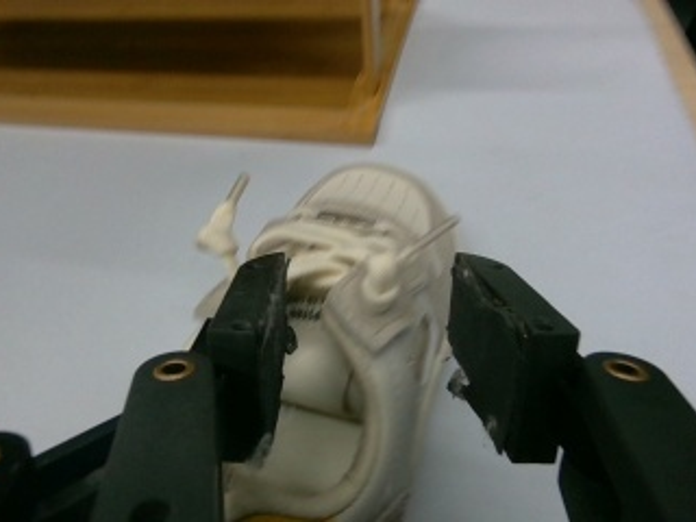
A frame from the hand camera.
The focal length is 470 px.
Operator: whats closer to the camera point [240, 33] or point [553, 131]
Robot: point [553, 131]
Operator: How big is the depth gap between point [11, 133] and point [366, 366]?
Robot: approx. 19.4 cm
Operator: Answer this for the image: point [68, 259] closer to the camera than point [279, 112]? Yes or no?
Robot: yes
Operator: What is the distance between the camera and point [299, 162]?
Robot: approx. 25.3 cm
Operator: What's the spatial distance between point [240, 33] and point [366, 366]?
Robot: approx. 32.7 cm
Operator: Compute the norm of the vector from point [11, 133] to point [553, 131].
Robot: approx. 33.0 cm
